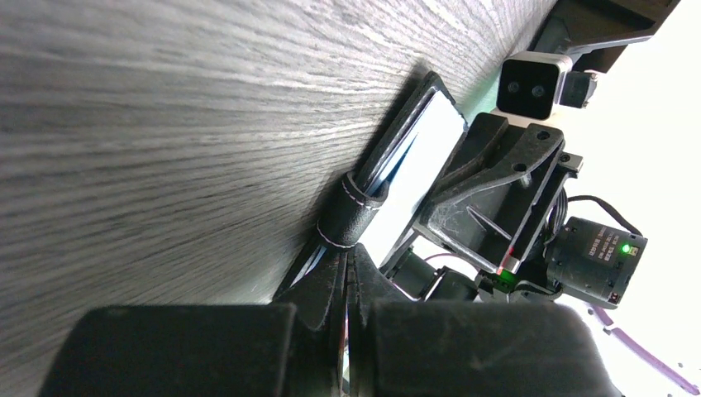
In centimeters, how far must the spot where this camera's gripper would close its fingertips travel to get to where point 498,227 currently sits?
11.8

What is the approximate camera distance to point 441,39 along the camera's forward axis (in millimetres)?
115

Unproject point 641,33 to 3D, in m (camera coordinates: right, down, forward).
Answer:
(0.230, -0.133, 0.280)

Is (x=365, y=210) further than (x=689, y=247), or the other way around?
(x=689, y=247)

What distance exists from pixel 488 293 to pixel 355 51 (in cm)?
32.3

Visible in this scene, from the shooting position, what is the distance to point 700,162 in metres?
0.63

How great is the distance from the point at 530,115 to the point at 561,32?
100 millimetres

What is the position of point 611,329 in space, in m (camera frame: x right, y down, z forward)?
(0.257, 0.127, 0.348)

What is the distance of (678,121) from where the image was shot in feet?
2.09

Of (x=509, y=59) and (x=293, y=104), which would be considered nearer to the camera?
(x=293, y=104)

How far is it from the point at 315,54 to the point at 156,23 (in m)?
0.03

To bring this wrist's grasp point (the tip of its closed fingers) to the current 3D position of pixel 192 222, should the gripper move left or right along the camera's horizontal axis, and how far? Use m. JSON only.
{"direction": "left", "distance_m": 0.026}

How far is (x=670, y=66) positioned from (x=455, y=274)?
0.55 metres

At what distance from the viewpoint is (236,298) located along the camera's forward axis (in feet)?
0.35

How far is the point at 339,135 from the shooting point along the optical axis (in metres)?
0.10

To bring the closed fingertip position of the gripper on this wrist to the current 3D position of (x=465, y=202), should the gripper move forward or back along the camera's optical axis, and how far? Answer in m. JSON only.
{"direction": "forward", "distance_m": 0.050}

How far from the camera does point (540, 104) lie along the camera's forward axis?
258mm

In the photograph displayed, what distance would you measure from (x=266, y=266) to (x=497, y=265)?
164mm

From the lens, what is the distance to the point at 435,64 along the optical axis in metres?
0.13

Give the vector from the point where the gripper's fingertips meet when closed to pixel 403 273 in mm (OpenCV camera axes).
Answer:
(89, 99, 426)

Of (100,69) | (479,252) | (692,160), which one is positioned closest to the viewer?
(100,69)

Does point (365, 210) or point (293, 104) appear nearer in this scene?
point (293, 104)

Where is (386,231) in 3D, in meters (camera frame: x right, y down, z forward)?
(0.017, 0.014, 0.164)

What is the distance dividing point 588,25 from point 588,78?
3.45 inches

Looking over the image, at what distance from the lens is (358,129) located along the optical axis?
0.339 feet

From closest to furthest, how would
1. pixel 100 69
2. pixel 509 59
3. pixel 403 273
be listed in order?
1. pixel 100 69
2. pixel 509 59
3. pixel 403 273

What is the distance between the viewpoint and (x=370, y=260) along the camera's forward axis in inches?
4.46
